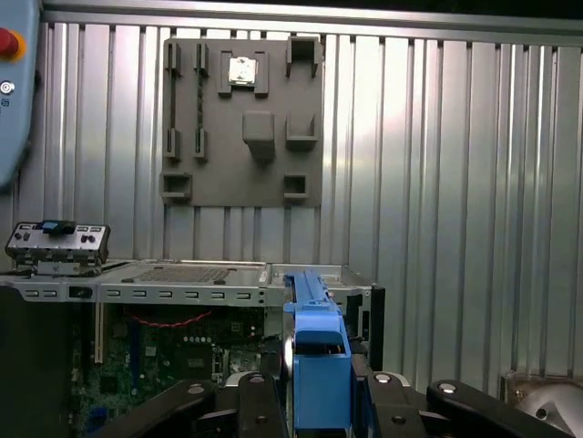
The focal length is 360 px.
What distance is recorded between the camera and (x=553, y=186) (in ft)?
1.597

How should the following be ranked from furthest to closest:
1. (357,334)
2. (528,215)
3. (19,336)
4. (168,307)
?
1. (528,215)
2. (168,307)
3. (19,336)
4. (357,334)

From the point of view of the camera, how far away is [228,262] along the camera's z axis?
458mm

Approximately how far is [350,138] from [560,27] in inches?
12.86

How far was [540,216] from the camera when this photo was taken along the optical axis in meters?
0.486

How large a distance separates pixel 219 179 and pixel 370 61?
254 mm

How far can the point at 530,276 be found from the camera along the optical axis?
1.595 ft

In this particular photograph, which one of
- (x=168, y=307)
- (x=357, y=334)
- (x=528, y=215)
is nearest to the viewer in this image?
(x=357, y=334)

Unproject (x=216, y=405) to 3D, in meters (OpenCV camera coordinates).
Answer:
(-0.022, 0.054, 0.106)

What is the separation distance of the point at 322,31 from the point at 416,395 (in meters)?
0.478

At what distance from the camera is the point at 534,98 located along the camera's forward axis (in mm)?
485

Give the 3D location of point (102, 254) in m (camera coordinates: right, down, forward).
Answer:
(-0.180, 0.029, 0.342)

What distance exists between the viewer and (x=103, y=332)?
44.1 centimetres

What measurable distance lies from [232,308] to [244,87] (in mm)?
283

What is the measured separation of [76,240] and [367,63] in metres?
0.406

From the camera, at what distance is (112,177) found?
468 mm

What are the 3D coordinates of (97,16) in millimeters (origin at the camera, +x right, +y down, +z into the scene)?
(-252, -269, 465)

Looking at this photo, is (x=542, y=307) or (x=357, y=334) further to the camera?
(x=542, y=307)

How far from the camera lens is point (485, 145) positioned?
0.483m

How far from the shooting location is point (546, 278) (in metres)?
0.487

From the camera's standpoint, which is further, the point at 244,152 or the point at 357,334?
the point at 244,152

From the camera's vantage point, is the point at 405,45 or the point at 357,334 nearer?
the point at 357,334

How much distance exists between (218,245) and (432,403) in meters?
0.392
